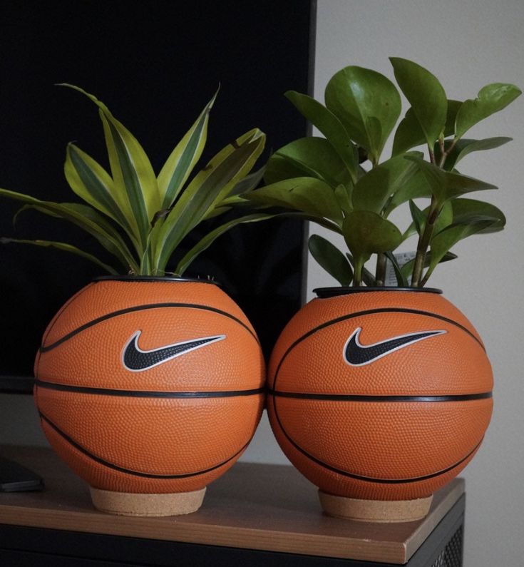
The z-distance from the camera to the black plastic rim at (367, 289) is 0.91 metres.
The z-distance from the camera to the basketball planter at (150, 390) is 0.87 metres.
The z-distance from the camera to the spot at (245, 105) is 1.13 metres.
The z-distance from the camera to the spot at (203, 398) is 0.88 metres.
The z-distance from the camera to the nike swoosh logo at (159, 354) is 0.87 metres.
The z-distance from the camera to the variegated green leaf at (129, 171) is 0.96 metres.
